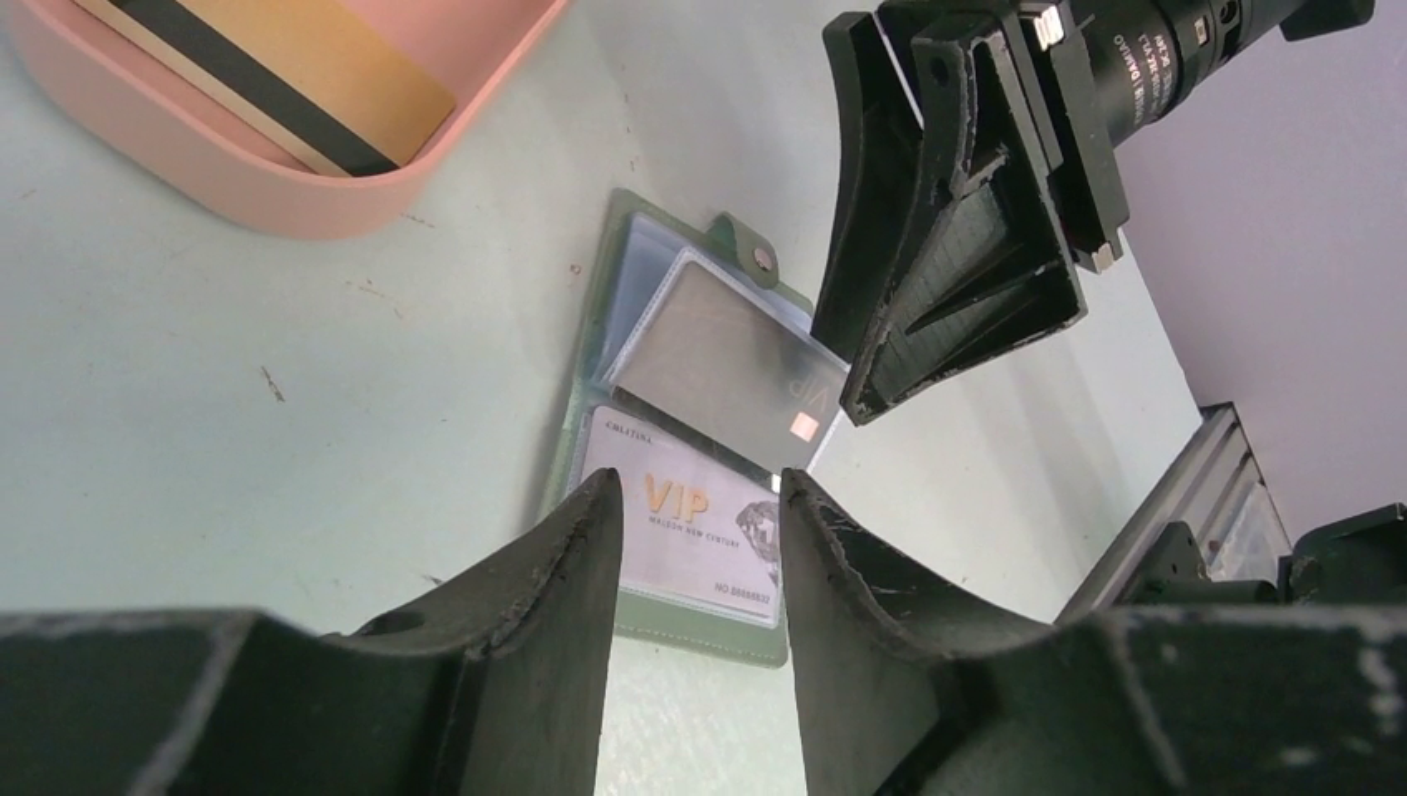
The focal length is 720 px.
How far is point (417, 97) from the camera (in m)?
0.23
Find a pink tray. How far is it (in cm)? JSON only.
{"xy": [467, 37], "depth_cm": 24.8}
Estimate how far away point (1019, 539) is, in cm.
38.3
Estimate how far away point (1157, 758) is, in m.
0.03
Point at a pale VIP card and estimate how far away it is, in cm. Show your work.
Pixel: (701, 559)
Edge pixels: (663, 597), (701, 453)
Size in the image = √((701 − 663)² + (597 − 453)²) = 149 px
True size ≈ 5.2 cm
Distance from the camera = focal length × true size ÷ size in the image = 720 × 5.2 ÷ 149 = 25.1 cm
